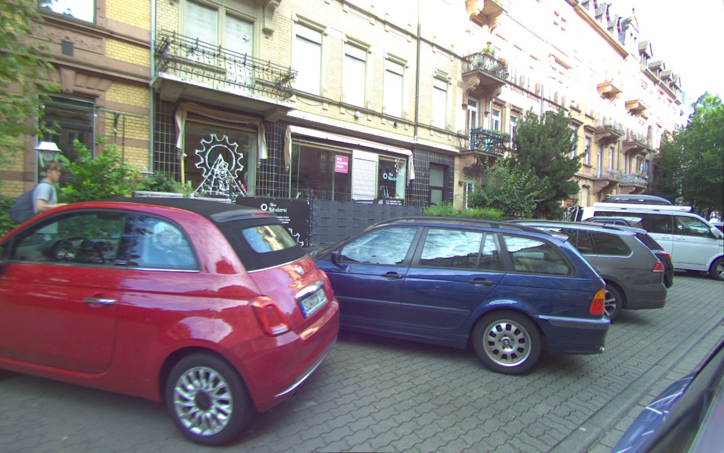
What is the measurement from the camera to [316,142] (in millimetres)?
13217

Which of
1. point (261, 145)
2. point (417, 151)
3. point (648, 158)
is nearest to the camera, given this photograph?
point (261, 145)

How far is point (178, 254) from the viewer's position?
2511 millimetres

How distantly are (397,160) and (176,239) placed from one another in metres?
13.9

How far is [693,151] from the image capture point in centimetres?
3308

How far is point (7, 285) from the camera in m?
2.70

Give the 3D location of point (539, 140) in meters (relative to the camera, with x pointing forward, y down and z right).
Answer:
(17.51, -3.66, 8.51)

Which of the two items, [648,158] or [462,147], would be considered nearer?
[462,147]

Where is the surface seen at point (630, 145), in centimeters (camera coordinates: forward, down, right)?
(3328, -653, 2429)

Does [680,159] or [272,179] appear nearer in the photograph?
[272,179]

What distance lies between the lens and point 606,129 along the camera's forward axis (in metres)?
29.1

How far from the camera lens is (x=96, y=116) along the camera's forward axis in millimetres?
8333

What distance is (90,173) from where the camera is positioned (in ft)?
19.0

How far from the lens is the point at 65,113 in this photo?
9.81 m

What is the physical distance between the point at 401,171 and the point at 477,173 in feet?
17.9

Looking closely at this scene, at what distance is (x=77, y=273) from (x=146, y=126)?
8.60m

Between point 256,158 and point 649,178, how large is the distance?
43.8m

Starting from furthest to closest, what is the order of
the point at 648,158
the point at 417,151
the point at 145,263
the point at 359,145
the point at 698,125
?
the point at 648,158 > the point at 698,125 > the point at 417,151 > the point at 359,145 > the point at 145,263

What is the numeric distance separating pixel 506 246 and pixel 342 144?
10.3m

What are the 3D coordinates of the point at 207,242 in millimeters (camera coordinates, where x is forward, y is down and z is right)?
(2529, 131, -1010)

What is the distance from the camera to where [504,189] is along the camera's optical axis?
54.1ft

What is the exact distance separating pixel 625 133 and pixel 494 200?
22.1 meters

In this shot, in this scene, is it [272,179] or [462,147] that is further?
[462,147]
